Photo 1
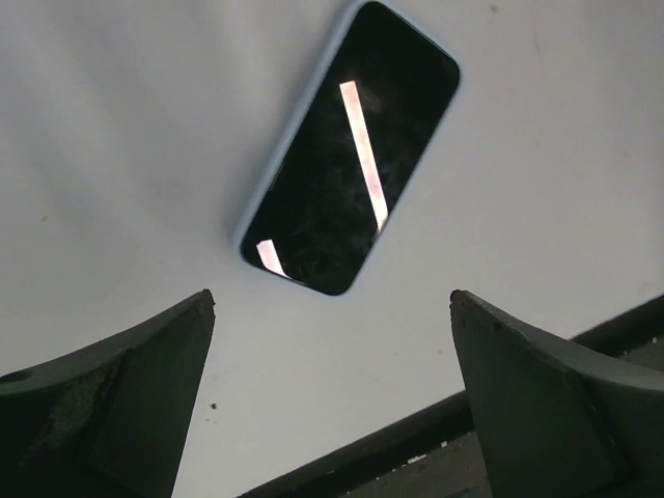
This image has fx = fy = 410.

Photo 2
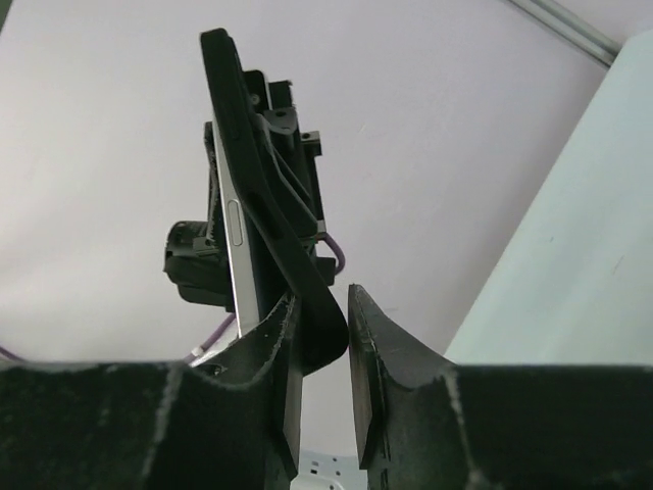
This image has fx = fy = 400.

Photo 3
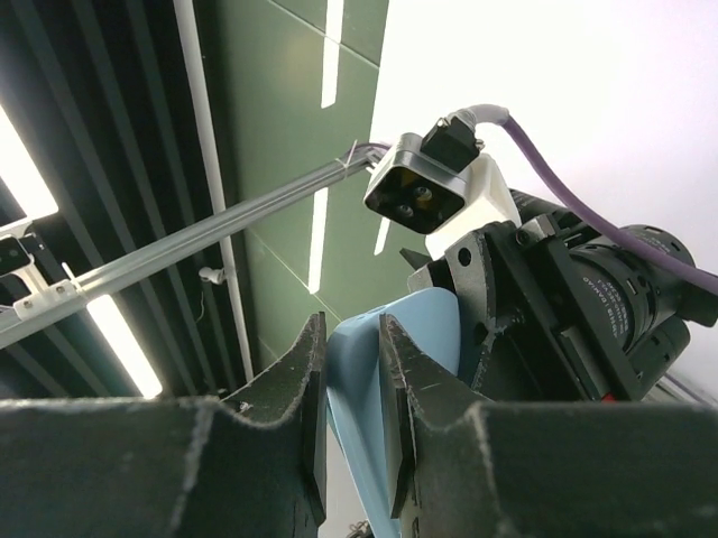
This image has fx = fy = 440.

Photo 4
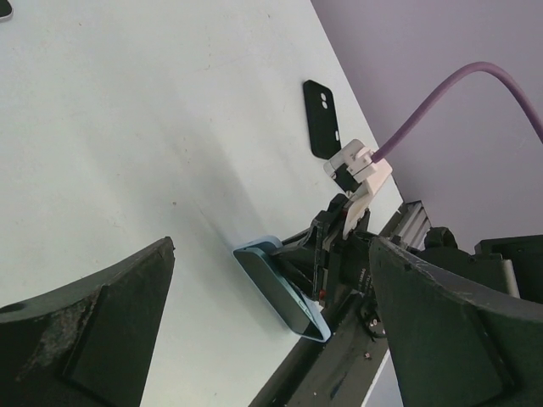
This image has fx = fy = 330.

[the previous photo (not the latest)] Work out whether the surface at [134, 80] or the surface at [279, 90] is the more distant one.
From the camera's viewpoint, the farther of the surface at [134, 80] and the surface at [279, 90] is the surface at [134, 80].

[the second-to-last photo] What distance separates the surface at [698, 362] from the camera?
Looking through the camera, the surface at [698, 362] is about 54.4 cm away.

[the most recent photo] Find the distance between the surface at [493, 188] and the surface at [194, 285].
The Euclidean distance from the surface at [493, 188] to the surface at [194, 285] measures 68.4 cm.

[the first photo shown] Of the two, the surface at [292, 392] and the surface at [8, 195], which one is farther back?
Given the surface at [292, 392] and the surface at [8, 195], the farther one from the lens is the surface at [292, 392].

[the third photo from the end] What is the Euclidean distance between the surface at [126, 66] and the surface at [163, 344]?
The actual distance between the surface at [126, 66] and the surface at [163, 344] is close to 49.4 cm.

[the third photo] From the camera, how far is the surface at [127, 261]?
The camera sees the surface at [127, 261] at a depth of 73.4 cm.

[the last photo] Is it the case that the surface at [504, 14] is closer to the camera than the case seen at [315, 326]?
No.

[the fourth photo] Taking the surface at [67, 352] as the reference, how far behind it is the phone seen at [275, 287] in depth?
Along the viewing axis, the phone seen at [275, 287] lies beyond the surface at [67, 352] by 32.7 cm.

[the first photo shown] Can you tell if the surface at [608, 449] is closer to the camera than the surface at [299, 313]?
Yes.

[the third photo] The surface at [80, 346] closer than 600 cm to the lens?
Yes.

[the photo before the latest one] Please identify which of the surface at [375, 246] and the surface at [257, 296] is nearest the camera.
Checking the surface at [375, 246] against the surface at [257, 296], the one with less depth is the surface at [375, 246].

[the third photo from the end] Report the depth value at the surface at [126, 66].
From the lens, the surface at [126, 66] is about 65.7 cm away.

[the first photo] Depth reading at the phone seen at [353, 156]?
Looking through the camera, the phone seen at [353, 156] is about 21.4 cm away.

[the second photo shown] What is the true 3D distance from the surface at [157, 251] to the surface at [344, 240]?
Taking depth into account, the surface at [157, 251] and the surface at [344, 240] are 34.0 cm apart.

